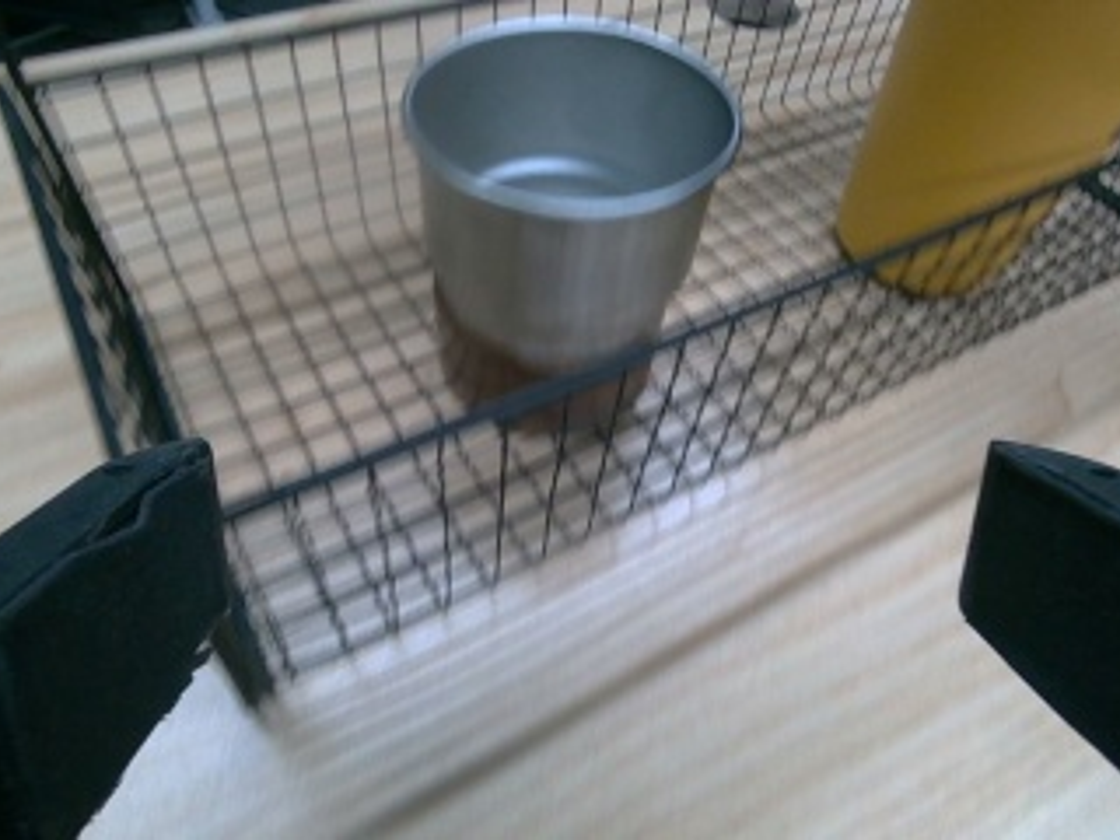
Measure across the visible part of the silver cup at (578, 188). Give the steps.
Physical span ≈ 6.9 cm
Endpoints: (425, 216), (729, 162)
Apparent span = √((729 - 425)² + (216 - 162)²) = 309 px
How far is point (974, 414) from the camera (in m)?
0.24
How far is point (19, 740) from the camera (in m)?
0.06
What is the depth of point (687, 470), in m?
0.22
